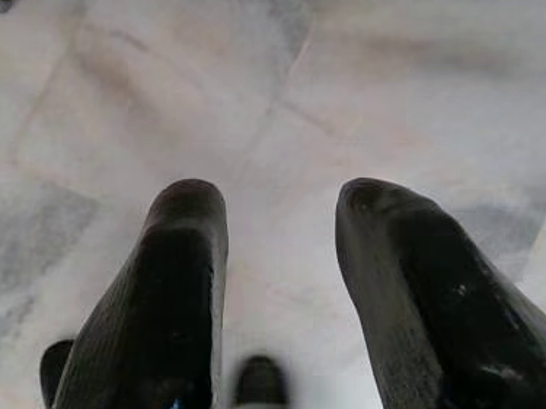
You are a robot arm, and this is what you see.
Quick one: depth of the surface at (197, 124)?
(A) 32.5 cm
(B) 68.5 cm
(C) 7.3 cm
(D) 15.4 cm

B

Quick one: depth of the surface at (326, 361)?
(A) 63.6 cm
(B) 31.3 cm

A

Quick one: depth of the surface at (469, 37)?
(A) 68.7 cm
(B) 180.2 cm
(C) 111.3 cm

A

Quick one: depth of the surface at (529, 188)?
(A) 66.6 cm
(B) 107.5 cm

A

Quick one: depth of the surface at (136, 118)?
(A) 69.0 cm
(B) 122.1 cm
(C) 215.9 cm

A

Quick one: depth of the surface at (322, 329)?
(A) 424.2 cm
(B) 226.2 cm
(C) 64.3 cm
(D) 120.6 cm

C

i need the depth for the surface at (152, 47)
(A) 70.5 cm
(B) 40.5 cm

A

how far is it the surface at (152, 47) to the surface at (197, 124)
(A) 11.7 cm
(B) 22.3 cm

A

